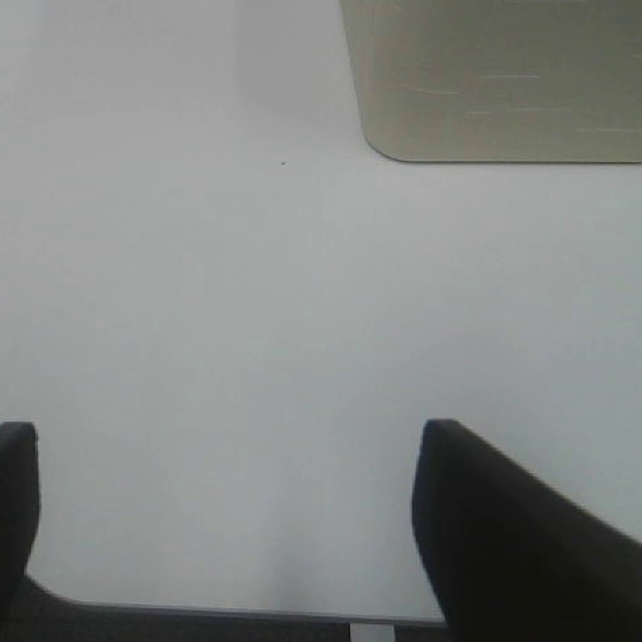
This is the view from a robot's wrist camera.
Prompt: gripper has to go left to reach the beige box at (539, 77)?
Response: No

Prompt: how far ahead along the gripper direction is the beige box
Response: 11.8 inches

